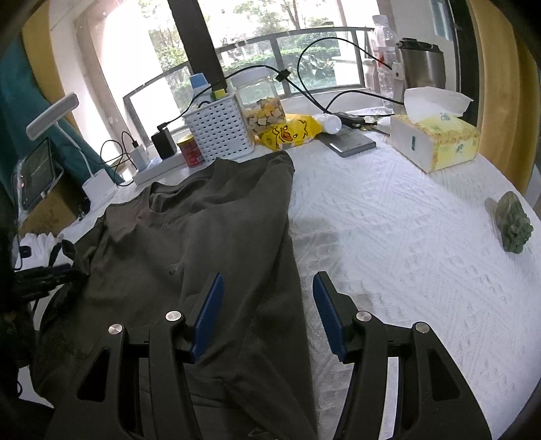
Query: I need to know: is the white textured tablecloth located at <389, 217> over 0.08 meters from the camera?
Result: Yes.
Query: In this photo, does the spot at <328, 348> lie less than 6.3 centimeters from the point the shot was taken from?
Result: No.
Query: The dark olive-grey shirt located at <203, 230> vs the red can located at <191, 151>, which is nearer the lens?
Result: dark olive-grey shirt
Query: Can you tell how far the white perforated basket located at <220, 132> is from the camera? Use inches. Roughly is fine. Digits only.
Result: 13
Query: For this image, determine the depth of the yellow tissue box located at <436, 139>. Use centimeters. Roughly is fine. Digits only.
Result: 16
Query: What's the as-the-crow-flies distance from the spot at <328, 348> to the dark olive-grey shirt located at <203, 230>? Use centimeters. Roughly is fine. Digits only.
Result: 17
